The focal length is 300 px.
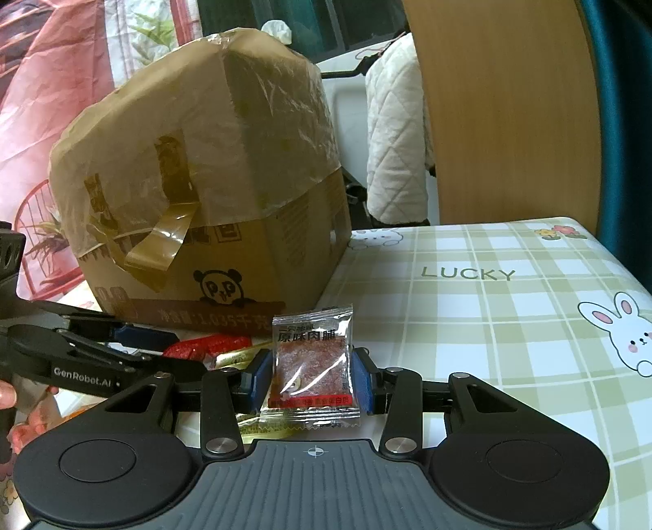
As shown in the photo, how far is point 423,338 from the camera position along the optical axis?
0.701 ft

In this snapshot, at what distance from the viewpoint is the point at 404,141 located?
668 millimetres

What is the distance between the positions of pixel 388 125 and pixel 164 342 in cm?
69.3

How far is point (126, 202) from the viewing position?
21.9 cm

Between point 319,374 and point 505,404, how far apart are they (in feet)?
0.26

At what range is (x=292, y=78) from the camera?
221mm

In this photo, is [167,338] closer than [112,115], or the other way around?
[112,115]

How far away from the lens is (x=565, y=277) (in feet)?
0.74

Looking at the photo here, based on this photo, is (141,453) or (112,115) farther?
(112,115)

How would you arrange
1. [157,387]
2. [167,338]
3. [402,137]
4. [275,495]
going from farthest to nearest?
[402,137], [167,338], [157,387], [275,495]

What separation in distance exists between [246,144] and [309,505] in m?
0.19

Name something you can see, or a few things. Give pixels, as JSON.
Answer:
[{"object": "clear jerky sachet", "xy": [311, 367]}]

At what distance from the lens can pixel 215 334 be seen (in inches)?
10.35

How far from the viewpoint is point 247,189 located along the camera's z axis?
0.19m

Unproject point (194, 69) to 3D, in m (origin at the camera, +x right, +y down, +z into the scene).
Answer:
(-0.078, -0.138, 0.146)

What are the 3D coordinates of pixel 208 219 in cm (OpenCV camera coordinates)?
(-7.7, -4.8, 20.4)

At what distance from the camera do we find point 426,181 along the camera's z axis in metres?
0.77

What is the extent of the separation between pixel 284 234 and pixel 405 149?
60.0 cm
